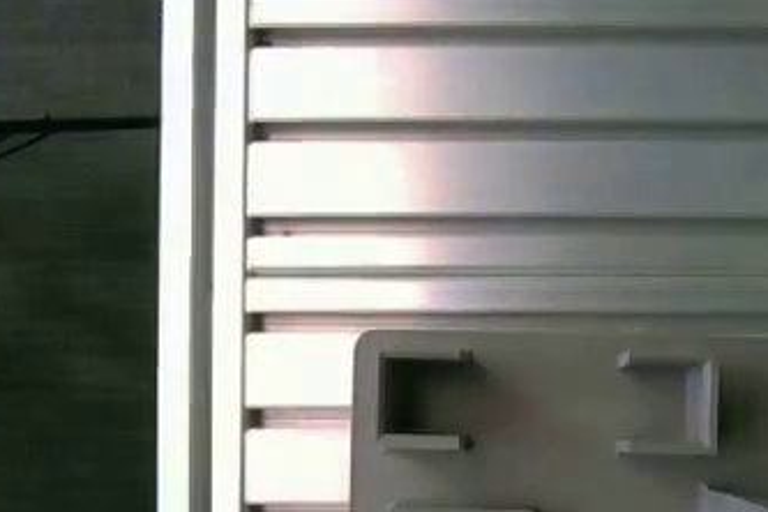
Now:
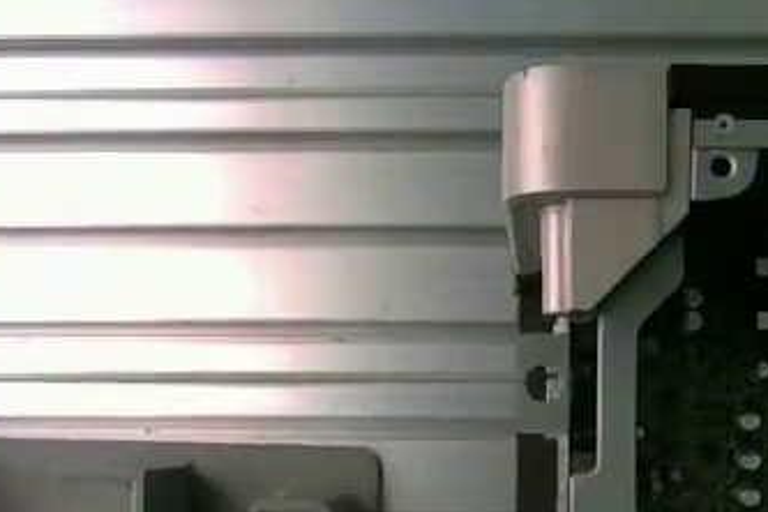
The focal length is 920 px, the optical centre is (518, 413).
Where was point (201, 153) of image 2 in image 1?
[706, 49]
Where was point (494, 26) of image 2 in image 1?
out of view
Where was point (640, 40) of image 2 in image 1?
out of view
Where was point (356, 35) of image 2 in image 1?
out of view
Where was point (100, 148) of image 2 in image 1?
[602, 43]
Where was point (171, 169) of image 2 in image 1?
[676, 65]
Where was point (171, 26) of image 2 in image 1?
out of view
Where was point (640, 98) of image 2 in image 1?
out of view
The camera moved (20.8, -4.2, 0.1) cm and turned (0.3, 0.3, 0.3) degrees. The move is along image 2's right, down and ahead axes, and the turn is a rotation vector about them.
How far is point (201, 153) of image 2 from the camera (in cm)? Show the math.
Match in image 1: (706, 49)
Lens distortion: small
With the camera's turn undone = (706, 49) rotated by (-0.3, -0.3, -0.3) degrees = (699, 54)
Parallax in x = 699 - 201 = 498 px
Pixels from centre = 699 - 518 = 181 px
Depth = (focal length × move right - pixels from centre × move ahead) / parallax = (920 × 20.8 - 181 × 0.1) / 498 = (19136 - 18.1) / 498 = 19117.9 / 498 = 38.4 cm
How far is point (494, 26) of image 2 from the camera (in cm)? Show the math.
Match in image 1: out of view, so can't triangulate
Depth by eye ≈ 37.9 cm
